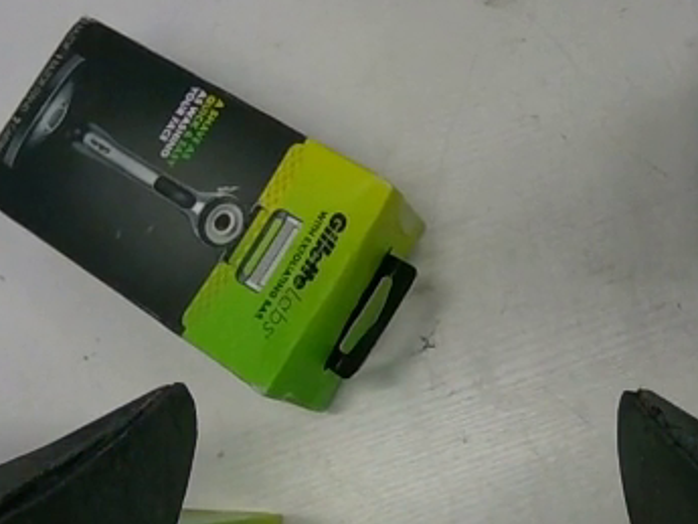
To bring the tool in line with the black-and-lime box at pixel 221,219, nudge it left.
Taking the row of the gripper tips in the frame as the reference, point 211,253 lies above it.
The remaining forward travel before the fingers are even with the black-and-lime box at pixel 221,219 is 15.2 cm.
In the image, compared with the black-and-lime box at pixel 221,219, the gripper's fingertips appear lower.
